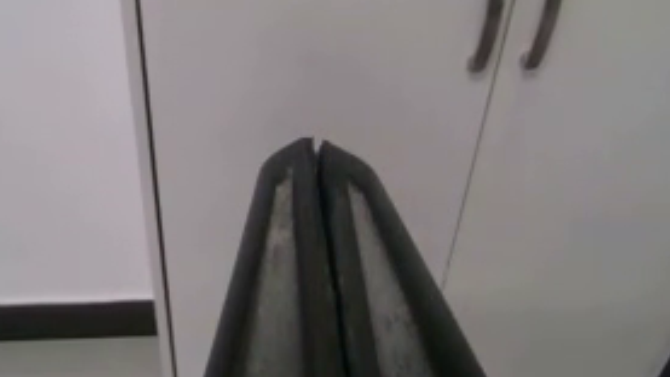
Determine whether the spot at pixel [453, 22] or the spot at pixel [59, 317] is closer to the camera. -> Going with the spot at pixel [453, 22].
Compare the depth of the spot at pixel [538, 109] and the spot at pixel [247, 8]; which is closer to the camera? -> The spot at pixel [247, 8], it seems.
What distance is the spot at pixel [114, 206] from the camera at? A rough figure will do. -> 92 centimeters or so.
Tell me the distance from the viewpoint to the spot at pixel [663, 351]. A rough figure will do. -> The depth is 80 centimeters.
